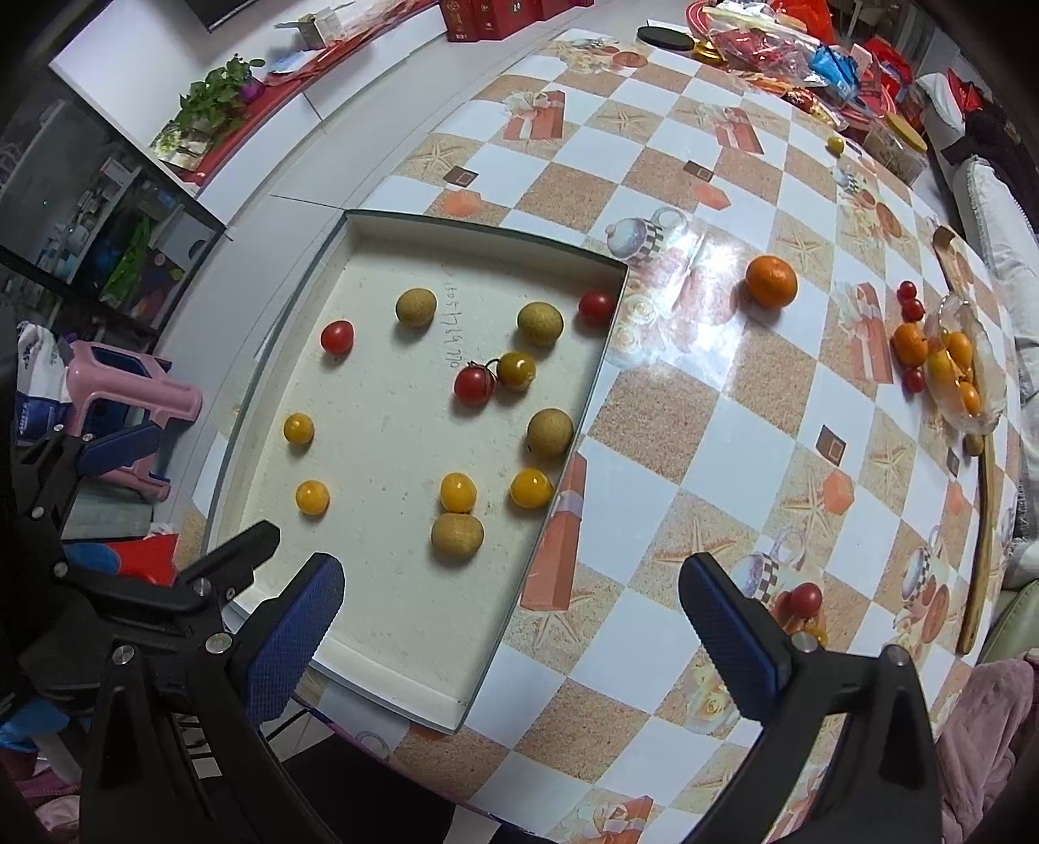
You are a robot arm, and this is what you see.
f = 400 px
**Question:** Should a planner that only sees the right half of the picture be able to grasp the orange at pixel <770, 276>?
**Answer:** yes

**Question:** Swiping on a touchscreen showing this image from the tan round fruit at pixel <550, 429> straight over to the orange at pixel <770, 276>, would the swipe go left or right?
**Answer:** right

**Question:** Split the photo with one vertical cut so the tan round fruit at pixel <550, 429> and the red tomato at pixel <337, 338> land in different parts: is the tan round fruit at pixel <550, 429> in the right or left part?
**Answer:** right

